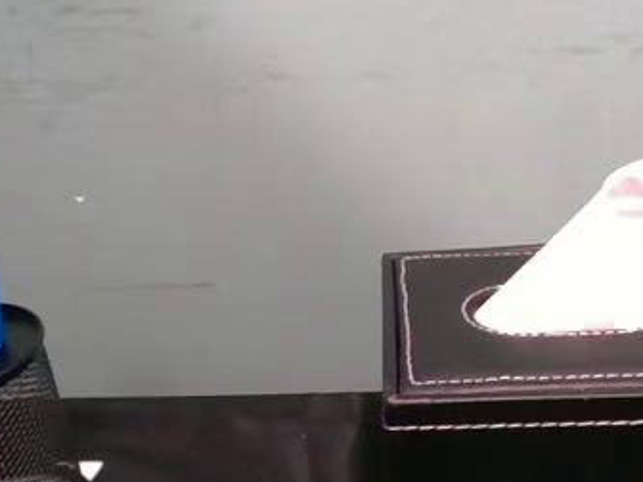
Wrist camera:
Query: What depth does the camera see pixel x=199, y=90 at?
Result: 0.630m
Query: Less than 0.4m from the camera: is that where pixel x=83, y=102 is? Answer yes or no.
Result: No
